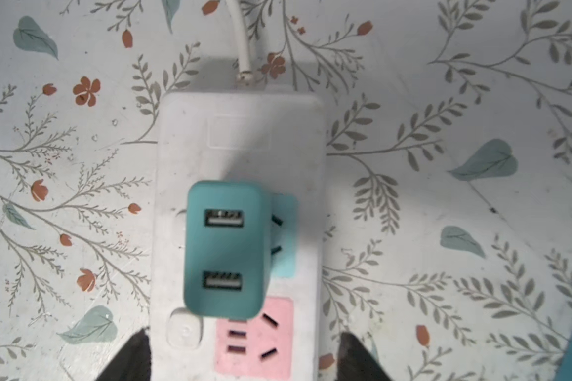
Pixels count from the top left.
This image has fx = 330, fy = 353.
claw tip to the teal plug at (223,248) distance = 0.028 meters
lateral move to align with the end socket at (284,268) = 0.019 meters to the right
the white power strip at (238,129) distance (gripper tips) = 0.086 meters
fingers to the end socket at (284,268) forward along the gripper's axis = 0.049 meters
